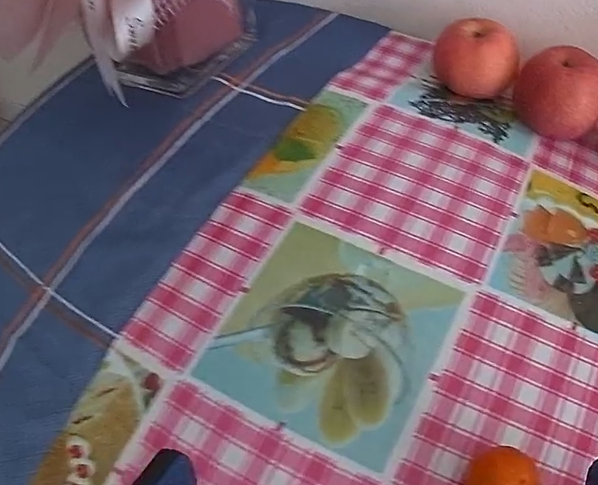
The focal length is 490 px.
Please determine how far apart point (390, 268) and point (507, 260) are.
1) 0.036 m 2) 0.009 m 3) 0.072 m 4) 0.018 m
3
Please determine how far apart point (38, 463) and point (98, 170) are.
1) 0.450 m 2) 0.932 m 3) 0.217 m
3
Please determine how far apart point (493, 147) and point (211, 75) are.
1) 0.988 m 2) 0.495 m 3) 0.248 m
3
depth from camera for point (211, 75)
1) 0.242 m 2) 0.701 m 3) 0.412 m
3
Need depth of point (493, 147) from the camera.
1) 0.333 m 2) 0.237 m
1
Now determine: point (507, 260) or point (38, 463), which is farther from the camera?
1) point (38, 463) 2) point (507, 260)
2
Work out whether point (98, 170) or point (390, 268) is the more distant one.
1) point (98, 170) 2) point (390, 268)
1
